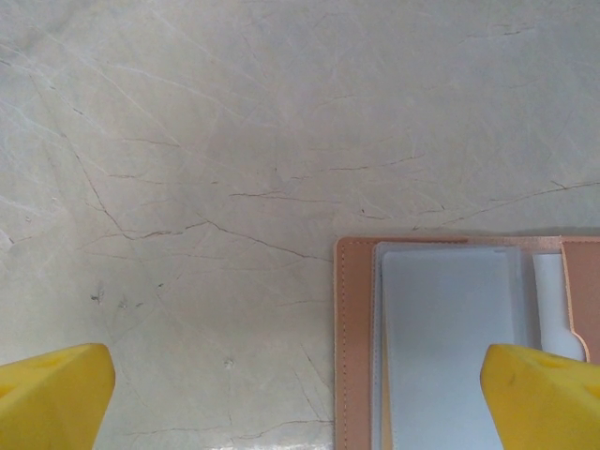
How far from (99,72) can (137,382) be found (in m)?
0.137

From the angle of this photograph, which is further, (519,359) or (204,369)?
(204,369)

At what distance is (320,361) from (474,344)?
6.8 cm

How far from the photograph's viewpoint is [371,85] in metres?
0.172

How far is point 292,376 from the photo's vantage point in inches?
6.11

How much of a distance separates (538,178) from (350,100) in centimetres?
9.6

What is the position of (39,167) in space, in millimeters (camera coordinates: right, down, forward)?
(-111, -26, 158)

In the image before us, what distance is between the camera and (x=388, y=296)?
0.161 m

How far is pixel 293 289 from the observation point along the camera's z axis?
0.159m

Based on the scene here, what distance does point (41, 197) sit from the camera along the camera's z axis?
15.7cm

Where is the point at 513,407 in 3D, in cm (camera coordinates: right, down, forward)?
(4.9, 4.0, 8.1)

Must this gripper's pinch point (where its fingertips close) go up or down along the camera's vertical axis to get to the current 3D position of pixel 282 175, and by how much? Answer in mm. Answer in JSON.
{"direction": "up", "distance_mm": 58}

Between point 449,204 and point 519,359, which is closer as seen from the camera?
point 519,359

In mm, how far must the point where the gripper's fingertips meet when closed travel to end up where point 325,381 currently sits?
71

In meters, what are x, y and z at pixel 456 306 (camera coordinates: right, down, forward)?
(0.071, 0.035, 0.162)

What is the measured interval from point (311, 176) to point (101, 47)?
0.368 feet

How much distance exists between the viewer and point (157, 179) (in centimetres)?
16.1

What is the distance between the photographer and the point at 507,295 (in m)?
0.163

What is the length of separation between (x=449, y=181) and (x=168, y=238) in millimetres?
129

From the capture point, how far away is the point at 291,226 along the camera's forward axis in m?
0.162

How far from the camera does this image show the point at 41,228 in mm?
155

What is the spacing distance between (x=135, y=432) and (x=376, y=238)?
0.129m

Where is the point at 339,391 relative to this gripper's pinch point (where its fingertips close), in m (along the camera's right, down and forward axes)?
(0.018, 0.035, 0.063)

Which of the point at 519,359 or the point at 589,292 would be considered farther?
the point at 589,292

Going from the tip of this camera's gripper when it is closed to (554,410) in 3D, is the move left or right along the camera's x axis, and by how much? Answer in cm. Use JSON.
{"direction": "right", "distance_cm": 4.8}
